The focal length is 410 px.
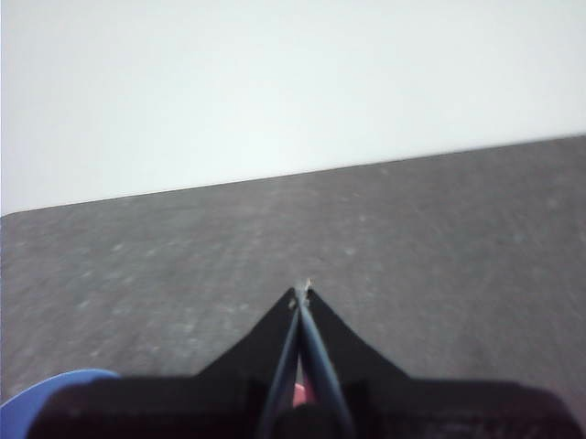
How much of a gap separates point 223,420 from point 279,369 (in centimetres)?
3.5

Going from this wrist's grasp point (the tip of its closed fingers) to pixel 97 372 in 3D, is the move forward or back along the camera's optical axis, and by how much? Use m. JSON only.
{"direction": "forward", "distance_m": 0.246}

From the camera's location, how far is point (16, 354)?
0.525 m

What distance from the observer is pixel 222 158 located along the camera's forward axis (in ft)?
2.688

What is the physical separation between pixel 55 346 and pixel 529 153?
0.763 m

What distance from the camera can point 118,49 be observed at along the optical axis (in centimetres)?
72.6

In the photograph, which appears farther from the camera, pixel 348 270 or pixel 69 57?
pixel 69 57

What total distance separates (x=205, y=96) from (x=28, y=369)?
50.3cm

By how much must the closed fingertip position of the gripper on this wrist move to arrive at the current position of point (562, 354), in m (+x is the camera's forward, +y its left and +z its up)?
(0.240, -0.237, -0.097)

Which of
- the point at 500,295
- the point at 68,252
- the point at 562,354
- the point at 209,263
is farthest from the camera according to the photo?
the point at 68,252

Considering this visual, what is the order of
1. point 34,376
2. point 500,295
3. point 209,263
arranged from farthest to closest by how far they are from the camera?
point 209,263 > point 34,376 > point 500,295

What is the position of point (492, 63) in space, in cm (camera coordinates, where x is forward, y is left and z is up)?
(67.2, -31.1, 25.1)

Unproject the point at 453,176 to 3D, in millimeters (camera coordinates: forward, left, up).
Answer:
(680, -252, 68)

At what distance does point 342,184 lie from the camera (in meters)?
0.739

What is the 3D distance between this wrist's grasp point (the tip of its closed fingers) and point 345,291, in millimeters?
378

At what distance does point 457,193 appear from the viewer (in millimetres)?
636

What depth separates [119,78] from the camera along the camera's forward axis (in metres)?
0.753

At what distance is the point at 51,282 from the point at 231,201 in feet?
1.038

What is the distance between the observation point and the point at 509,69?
67.4 centimetres

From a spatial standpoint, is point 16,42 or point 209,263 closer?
point 209,263

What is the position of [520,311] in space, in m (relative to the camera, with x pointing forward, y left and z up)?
(0.424, -0.225, -0.095)

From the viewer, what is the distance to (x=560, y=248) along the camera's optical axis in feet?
1.598

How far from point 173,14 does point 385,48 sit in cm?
35.2

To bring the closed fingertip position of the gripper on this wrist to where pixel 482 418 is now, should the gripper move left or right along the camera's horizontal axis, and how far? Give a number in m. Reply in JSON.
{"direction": "right", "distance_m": 0.023}

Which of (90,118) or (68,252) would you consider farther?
(90,118)

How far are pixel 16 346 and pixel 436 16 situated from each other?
2.495ft

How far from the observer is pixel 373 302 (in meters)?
0.477
